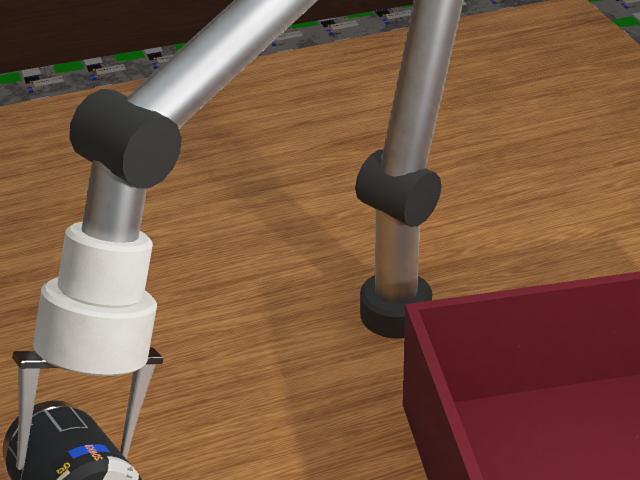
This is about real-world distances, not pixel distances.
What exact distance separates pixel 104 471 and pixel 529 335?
40.0cm

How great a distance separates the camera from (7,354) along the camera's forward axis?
117.1cm

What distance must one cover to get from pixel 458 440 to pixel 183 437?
283mm

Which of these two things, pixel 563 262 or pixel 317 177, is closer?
pixel 563 262

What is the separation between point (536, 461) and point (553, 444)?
26 millimetres

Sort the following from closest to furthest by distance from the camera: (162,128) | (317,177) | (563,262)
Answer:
(162,128) < (563,262) < (317,177)

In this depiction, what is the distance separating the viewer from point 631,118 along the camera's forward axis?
1.477m

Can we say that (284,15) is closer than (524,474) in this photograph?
Yes

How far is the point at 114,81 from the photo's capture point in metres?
3.158

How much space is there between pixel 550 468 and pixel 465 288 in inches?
9.74

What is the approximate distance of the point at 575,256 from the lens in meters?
1.269

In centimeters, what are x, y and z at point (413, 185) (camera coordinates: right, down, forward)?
(8.2, -4.8, 106.8)

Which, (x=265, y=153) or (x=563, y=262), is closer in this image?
(x=563, y=262)

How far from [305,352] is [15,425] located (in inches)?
12.50

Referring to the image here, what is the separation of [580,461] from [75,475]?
1.430 feet

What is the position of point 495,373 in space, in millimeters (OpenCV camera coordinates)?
(156, 119, 1090)

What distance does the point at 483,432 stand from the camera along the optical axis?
1073mm

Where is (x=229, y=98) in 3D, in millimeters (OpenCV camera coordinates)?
(-114, -178, 1535)

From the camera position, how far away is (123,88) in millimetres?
1561

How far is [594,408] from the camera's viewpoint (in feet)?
3.585

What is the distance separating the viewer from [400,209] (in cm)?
107.6

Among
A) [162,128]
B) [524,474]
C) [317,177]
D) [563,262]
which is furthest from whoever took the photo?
[317,177]

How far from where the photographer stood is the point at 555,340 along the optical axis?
1079 mm
